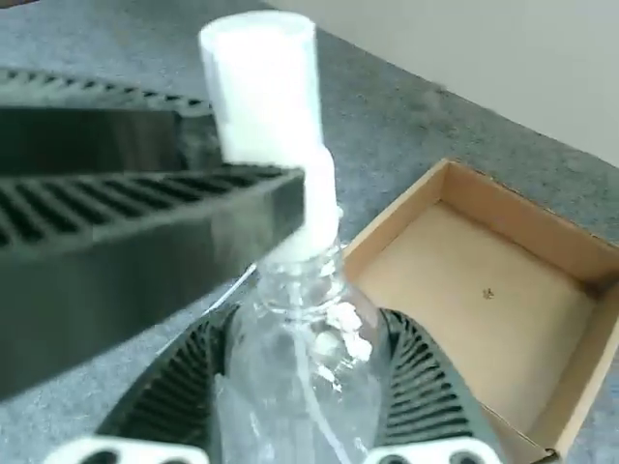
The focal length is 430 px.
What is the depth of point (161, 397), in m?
0.086
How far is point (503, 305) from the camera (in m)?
0.299
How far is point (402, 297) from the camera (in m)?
0.298
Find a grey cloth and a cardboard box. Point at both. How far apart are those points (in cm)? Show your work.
Grey cloth: pixel (392, 123), depth ≈ 42.9 cm
Cardboard box: pixel (510, 285), depth ≈ 31.1 cm
Difference across the image ≈ 15.9 cm
Depth difference = 42.9 - 31.1 = 11.8 cm
Straight-line distance = √(difference across the image² + depth difference²) = √(15.9² + 11.8²) = 19.8 cm
